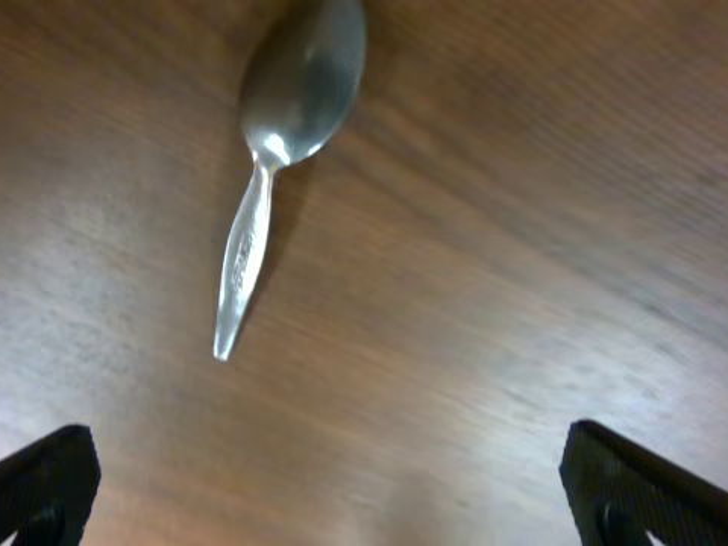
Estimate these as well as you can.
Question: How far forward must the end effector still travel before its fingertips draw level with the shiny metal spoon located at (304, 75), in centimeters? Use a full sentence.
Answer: The forward offset of the shiny metal spoon located at (304, 75) from the gripper's fingertips along the approach axis is 5.8 cm.

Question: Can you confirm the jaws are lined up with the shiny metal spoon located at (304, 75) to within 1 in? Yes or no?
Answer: no

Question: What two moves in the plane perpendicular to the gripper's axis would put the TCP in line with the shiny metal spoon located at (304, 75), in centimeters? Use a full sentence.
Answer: The alignment correction needed for the shiny metal spoon located at (304, 75) in gripper coordinates is 0.7 cm to the left and 6.3 cm up.

